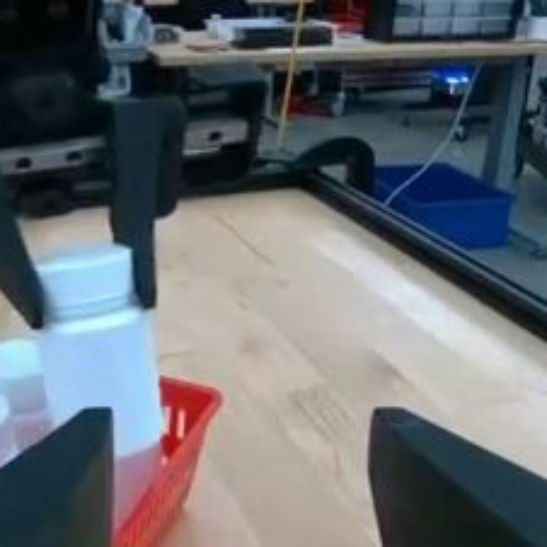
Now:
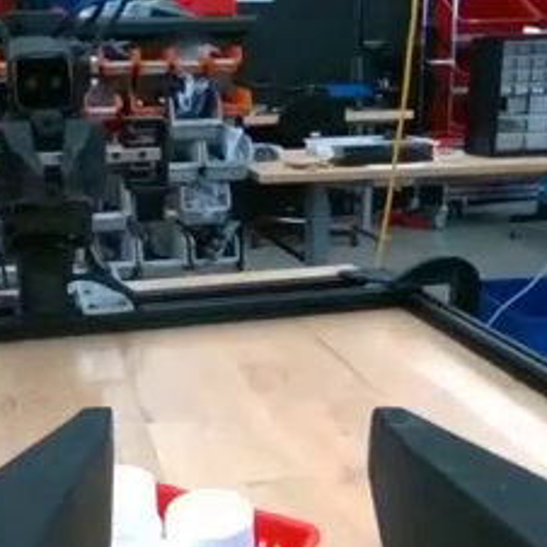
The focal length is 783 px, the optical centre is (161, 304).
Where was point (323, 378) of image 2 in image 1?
[222, 256]
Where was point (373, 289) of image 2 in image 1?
[273, 169]
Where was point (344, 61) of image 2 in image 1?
out of view
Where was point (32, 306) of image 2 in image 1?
out of view
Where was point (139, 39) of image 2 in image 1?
out of view
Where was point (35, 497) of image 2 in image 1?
on the gripper
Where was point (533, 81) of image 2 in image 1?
out of view
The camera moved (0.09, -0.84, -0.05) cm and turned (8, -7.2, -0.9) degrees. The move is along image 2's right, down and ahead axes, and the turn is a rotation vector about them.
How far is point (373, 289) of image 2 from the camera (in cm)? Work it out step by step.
In image 1: (273, 169)
Lens distortion: small
Without the rotation = (273, 169) rotated by (-8, 7.2, 0.9) degrees = (375, 280)
Parallax in y = 280 - 289 = -9 px, too small to triangulate
Depth: about 79.8 cm
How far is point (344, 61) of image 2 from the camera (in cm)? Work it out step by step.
In image 1: out of view, so can't triangulate
Depth: about 386.3 cm
